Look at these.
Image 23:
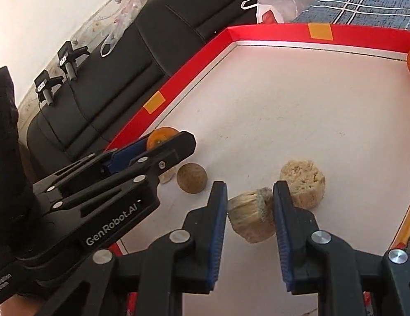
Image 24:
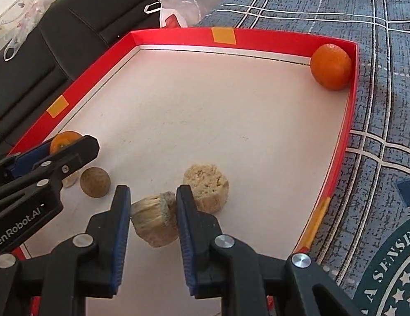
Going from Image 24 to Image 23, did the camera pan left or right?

Left.

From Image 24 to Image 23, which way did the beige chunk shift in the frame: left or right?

Right.

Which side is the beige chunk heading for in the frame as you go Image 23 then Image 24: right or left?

Left.

